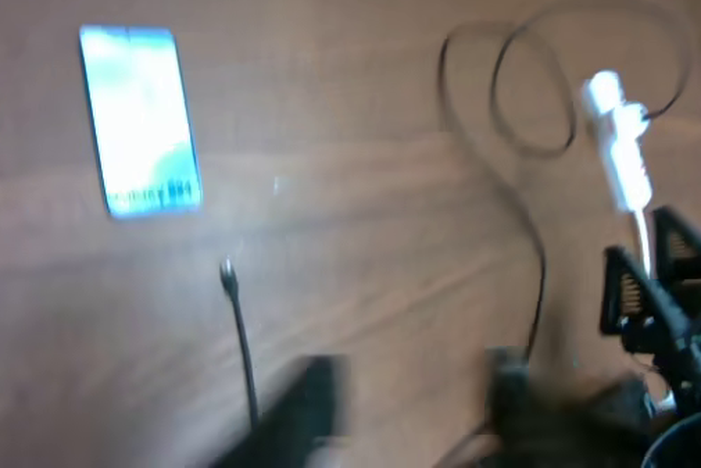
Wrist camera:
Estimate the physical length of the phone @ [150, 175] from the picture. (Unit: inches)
6.7 inches
